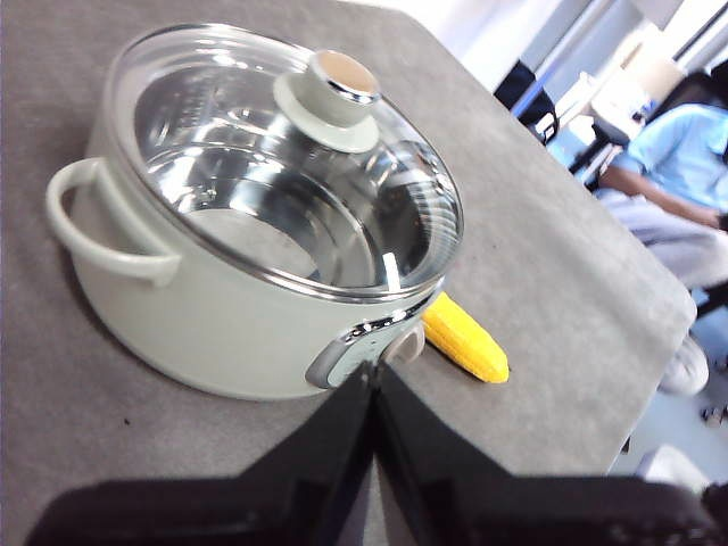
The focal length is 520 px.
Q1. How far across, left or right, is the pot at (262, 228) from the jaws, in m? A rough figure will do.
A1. 0.10 m left, more or less.

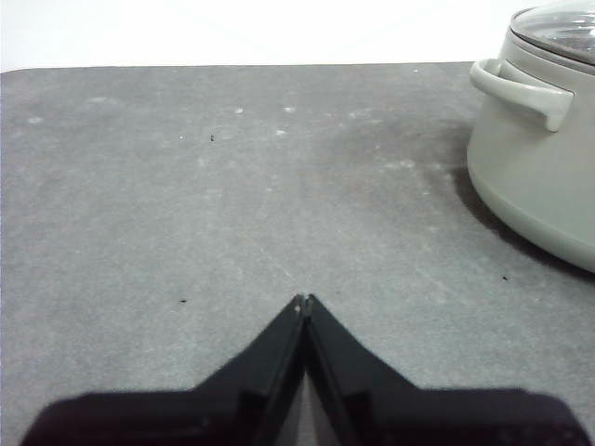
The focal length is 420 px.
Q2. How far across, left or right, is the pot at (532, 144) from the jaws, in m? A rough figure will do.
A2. 0.15 m right, more or less.

